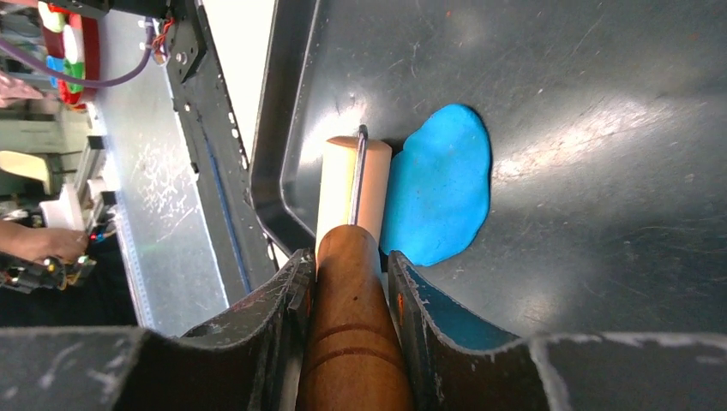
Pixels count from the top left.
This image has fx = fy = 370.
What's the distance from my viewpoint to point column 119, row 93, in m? 0.628 metres
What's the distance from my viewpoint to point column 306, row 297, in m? 0.114 metres
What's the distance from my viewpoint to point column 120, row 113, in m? 0.638 metres
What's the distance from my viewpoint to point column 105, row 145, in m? 0.741 metres
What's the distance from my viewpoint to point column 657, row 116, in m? 0.141 metres
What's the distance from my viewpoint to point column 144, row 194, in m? 0.602 metres
